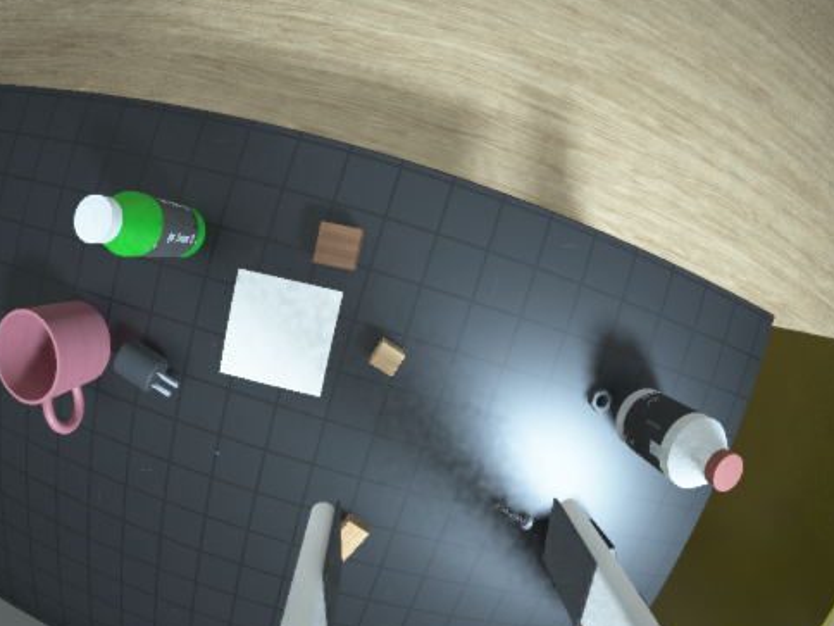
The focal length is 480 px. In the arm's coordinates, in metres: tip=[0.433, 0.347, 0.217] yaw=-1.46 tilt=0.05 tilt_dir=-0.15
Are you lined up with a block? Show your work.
Block: at (386, 357)
Going straight down, the gripper lands at: (404, 354)
Error right in the picture ≈ -0.015 m
Error up in the picture ≈ 0.002 m
Picture right, in the arm's axes = (cos(yaw), sin(yaw)) = (cos(-1.46), sin(-1.46)) = (0.111, -0.994)
Picture up, in the arm's axes = (-sin(yaw), cos(yaw)) = (0.994, 0.111)
Move = error right * picture right + error up * picture up = -0.015 * (0.111, -0.994) + 0.002 * (0.994, 0.111) = (0.000, 0.015) m
New position = tip + move = (0.433, 0.347) + (0.000, 0.015) = (0.433, 0.362) m
Length of the move = sqrt(0.000^2 + 0.015^2) = 0.015 m
Lined up (within 0.02 m)? 0.015 < 0.02, so yes
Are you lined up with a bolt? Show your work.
Bolt: at (522, 519)
Going straight down, the gripper lands at: (404, 354)
Error right in the picture ≈ 0.116 m
Error up in the picture ≈ -0.160 m
Picture right, in the arm's axes = (cos(yaw), sin(yaw)) = (cos(-1.46), sin(-1.46)) = (0.111, -0.994)
Picture up, in the arm's axes = (-sin(yaw), cos(yaw)) = (0.994, 0.111)
Move = error right * picture right + error up * picture up = 0.116 * (0.111, -0.994) + (-0.160) * (0.994, 0.111) = (-0.146, -0.133) m
New position = tip + move = (0.433, 0.347) + (-0.146, -0.133) = (0.287, 0.214) m
Length of the move = sqrt((-0.146)^2 + (-0.133)^2) = 0.197 m
Lined up (within 0.02 m)? 0.197 >= 0.02, so no
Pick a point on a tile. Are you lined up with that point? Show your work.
Tile: at (280, 331)
Going straight down, the gripper lands at: (404, 354)
Error right in the picture ≈ -0.107 m
Error up in the picture ≈ 0.019 m
Picture right, in the arm's axes = (cos(yaw), sin(yaw)) = (cos(-1.46), sin(-1.46)) = (0.111, -0.994)
Picture up, in the arm's axes = (-sin(yaw), cos(yaw)) = (0.994, 0.111)
Move = error right * picture right + error up * picture up = -0.107 * (0.111, -0.994) + 0.019 * (0.994, 0.111) = (0.007, 0.108) m
New position = tip + move = (0.433, 0.347) + (0.007, 0.108) = (0.440, 0.455) m
Length of the move = sqrt(0.007^2 + 0.108^2) = 0.108 m
Lined up (within 0.02 m)? 0.108 >= 0.02, so no
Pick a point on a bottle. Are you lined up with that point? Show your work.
Bottle: at (140, 225)
Going straight down, the gripper lands at: (404, 354)
Error right in the picture ≈ -0.180 m
Error up in the picture ≈ 0.104 m
Picture right, in the arm's axes = (cos(yaw), sin(yaw)) = (cos(-1.46), sin(-1.46)) = (0.111, -0.994)
Picture up, in the arm's axes = (-sin(yaw), cos(yaw)) = (0.994, 0.111)
Move = error right * picture right + error up * picture up = -0.180 * (0.111, -0.994) + 0.104 * (0.994, 0.111) = (0.083, 0.190) m
New position = tip + move = (0.433, 0.347) + (0.083, 0.190) = (0.516, 0.537) m
Length of the move = sqrt(0.083^2 + 0.190^2) = 0.207 m
Lined up (within 0.02 m)? 0.207 >= 0.02, so no
